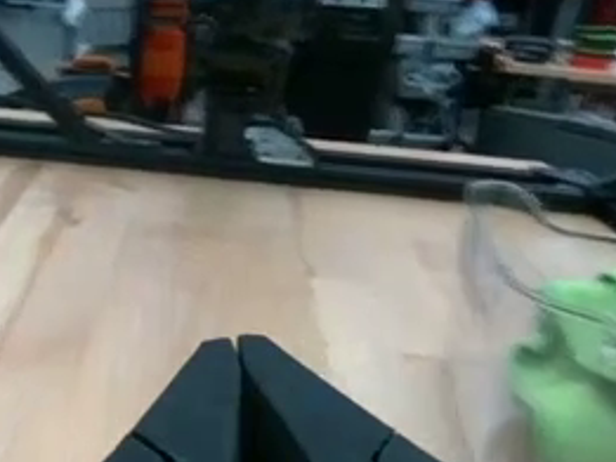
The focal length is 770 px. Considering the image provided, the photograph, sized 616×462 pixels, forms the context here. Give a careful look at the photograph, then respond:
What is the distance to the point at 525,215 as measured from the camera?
0.777 meters

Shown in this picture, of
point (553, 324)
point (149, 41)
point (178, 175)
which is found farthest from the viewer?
point (149, 41)

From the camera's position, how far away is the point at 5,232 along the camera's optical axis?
1.829ft

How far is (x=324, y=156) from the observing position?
808 mm

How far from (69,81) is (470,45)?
1275 mm

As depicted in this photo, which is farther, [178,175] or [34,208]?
[178,175]

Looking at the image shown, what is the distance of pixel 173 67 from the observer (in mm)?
2646

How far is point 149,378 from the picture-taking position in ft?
1.341

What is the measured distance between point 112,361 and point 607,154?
1.897m

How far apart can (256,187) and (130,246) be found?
20.7cm

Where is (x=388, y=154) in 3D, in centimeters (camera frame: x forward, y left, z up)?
(86.3, -8.2, 8.3)

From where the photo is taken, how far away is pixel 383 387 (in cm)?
44.8

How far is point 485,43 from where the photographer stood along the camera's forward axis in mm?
2550

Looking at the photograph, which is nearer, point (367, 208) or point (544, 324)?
point (544, 324)

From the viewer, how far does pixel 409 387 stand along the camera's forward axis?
454 millimetres

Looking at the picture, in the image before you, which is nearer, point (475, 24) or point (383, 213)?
point (383, 213)

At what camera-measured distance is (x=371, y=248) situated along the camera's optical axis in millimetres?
644

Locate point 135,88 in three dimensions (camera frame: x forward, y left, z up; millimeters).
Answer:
(2567, 593, 491)

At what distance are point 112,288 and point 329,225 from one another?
239 mm

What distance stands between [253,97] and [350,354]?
347mm

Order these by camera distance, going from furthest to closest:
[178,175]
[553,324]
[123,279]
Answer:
[178,175] → [123,279] → [553,324]

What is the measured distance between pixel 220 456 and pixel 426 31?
2488mm

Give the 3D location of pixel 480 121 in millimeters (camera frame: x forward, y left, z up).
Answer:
(2343, -479, 316)
